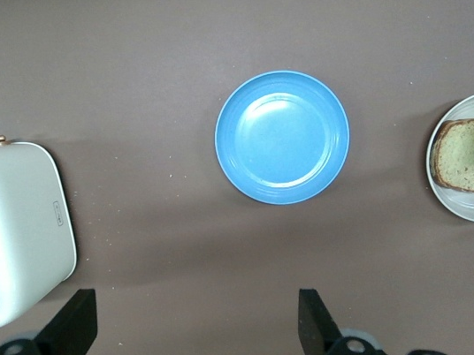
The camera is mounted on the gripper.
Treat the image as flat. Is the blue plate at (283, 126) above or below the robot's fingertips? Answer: Above.
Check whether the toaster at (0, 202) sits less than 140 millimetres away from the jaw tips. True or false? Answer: False.
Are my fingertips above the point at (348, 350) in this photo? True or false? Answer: True.
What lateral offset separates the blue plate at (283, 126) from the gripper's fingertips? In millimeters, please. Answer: 106 millimetres to the right.
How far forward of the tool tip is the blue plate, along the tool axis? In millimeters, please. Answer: 371 millimetres.
